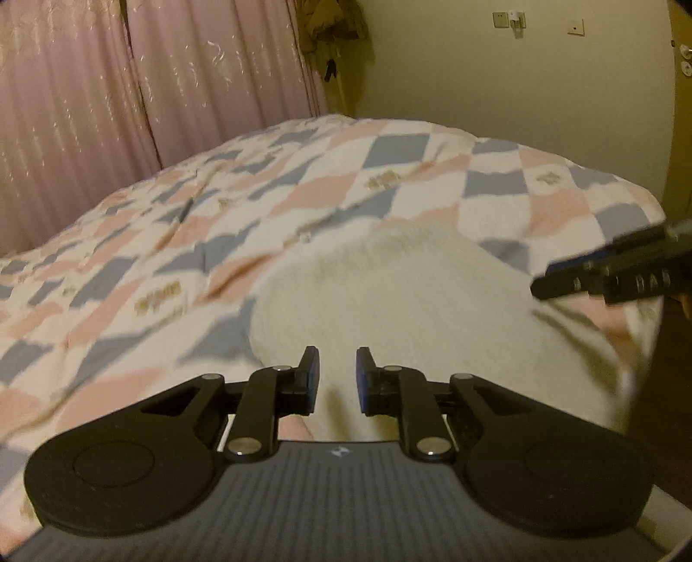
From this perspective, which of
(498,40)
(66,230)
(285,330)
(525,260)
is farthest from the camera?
(498,40)

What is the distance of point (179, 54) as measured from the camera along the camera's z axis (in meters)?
1.329

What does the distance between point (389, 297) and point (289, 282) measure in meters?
0.082

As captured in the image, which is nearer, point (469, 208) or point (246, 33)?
point (469, 208)

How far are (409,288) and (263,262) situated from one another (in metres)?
0.282

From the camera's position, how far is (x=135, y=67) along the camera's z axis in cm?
121.0

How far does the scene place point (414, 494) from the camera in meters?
0.047

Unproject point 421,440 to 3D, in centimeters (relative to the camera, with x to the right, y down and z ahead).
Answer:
(1.8, 3.6, 6.2)

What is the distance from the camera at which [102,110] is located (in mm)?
1214

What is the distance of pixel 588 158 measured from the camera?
43.77 inches

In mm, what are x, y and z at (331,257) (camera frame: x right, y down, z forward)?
(-6, -17, 280)

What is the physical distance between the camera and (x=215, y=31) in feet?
4.510

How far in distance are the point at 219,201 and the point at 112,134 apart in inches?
50.21

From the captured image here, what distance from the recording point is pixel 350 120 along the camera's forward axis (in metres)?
1.134

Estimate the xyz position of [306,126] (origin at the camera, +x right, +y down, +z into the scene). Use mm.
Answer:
(-135, -611, 1213)

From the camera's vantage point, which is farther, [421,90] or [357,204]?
[421,90]

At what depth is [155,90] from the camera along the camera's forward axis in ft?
4.437

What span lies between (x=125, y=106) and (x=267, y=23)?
3.308ft

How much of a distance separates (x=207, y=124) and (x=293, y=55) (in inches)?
28.11

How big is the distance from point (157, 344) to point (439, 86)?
191.7 cm

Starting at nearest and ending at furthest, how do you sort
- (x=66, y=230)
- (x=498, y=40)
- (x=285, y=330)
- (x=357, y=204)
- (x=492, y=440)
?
1. (x=492, y=440)
2. (x=285, y=330)
3. (x=357, y=204)
4. (x=66, y=230)
5. (x=498, y=40)

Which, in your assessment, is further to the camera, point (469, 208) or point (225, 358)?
point (469, 208)

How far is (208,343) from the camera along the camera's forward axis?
12.71 inches
